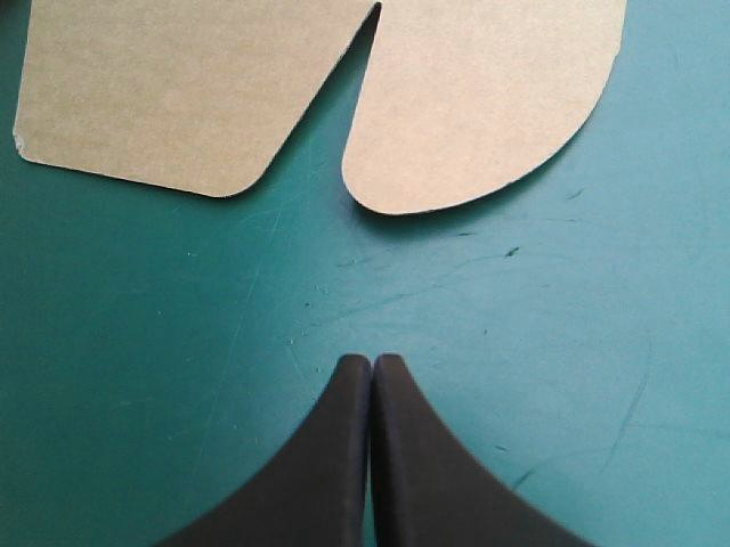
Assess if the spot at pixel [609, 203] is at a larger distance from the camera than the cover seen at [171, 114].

No

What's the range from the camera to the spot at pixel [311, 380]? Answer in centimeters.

Estimated at 20.5 centimeters.

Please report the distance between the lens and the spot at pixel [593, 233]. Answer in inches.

About 8.2 inches from the camera.

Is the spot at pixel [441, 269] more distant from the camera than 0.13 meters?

Yes

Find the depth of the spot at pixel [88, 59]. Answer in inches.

About 10.2 inches from the camera.

